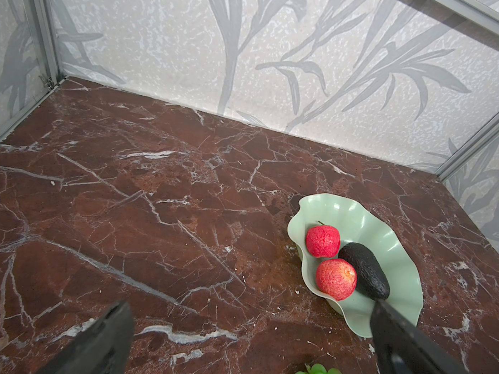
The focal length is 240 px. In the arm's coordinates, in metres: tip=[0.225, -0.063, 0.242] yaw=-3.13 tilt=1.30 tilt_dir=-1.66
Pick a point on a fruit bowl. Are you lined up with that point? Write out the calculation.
Fruit bowl: at (332, 209)
Where the gripper would land if lowered straight down: below the picture
Gap right in the picture ≈ 0.235 m
Gap up in the picture ≈ 0.262 m
Picture right, in the arm's axes = (cos(yaw), sin(yaw)) = (cos(-3.13), sin(-3.13)) = (-1.000, -0.012)
Picture up, in the arm's axes = (-sin(yaw), cos(yaw)) = (0.012, -1.000)
Move = gap right · picture right + gap up · picture up = 0.235 · (-1.000, -0.012) + 0.262 · (0.012, -1.000) = (-0.232, -0.265) m
New position = tip + move = (0.225, -0.063) + (-0.232, -0.265) = (-0.007, -0.328) m
Distance to move = √((-0.232)² + (-0.265)²) = 0.352 m
Lined up (within 0.02 m)? 0.352 ≥ 0.02, so no
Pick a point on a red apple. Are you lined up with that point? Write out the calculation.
Red apple: at (336, 274)
Where the gripper would land if lowered straight down: below the picture
Gap right in the picture ≈ 0.203 m
Gap up in the picture ≈ 0.134 m
Picture right, in the arm's axes = (cos(yaw), sin(yaw)) = (cos(-3.13), sin(-3.13)) = (-1.000, -0.012)
Picture up, in the arm's axes = (-sin(yaw), cos(yaw)) = (0.012, -1.000)
Move = gap right · picture right + gap up · picture up = 0.203 · (-1.000, -0.012) + 0.134 · (0.012, -1.000) = (-0.201, -0.136) m
New position = tip + move = (0.225, -0.063) + (-0.201, -0.136) = (0.024, -0.199) m
Distance to move = √((-0.201)² + (-0.136)²) = 0.243 m
Lined up (within 0.02 m)? 0.243 ≥ 0.02, so no
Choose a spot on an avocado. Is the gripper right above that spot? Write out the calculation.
Avocado: at (372, 282)
Where the gripper would land if lowered straight down: below the picture
Gap right in the picture ≈ 0.270 m
Gap up in the picture ≈ 0.134 m
Picture right, in the arm's axes = (cos(yaw), sin(yaw)) = (cos(-3.13), sin(-3.13)) = (-1.000, -0.012)
Picture up, in the arm's axes = (-sin(yaw), cos(yaw)) = (0.012, -1.000)
Move = gap right · picture right + gap up · picture up = 0.270 · (-1.000, -0.012) + 0.134 · (0.012, -1.000) = (-0.268, -0.137) m
New position = tip + move = (0.225, -0.063) + (-0.268, -0.137) = (-0.043, -0.200) m
Distance to move = √((-0.268)² + (-0.137)²) = 0.301 m
Lined up (within 0.02 m)? 0.301 ≥ 0.02, so no
